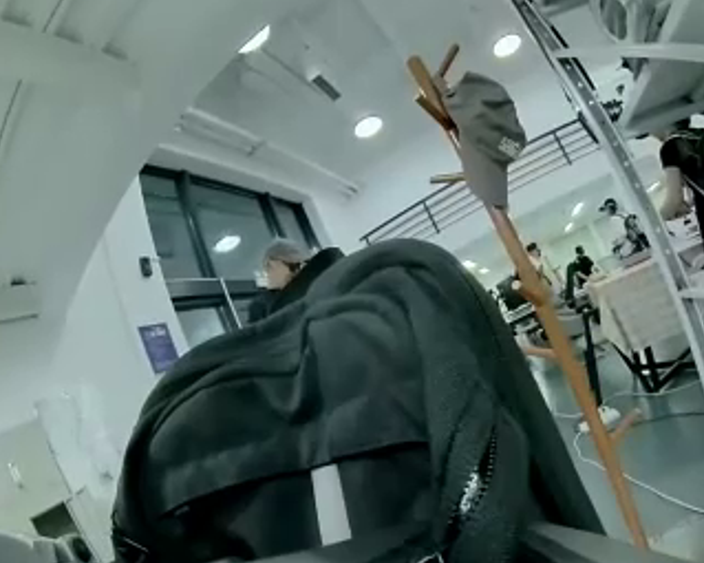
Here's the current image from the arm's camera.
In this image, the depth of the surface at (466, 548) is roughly 0.2 ft.
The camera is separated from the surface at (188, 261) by 14.2 ft.
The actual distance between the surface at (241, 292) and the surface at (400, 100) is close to 13.2 ft.
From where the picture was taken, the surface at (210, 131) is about 15.4 ft away.
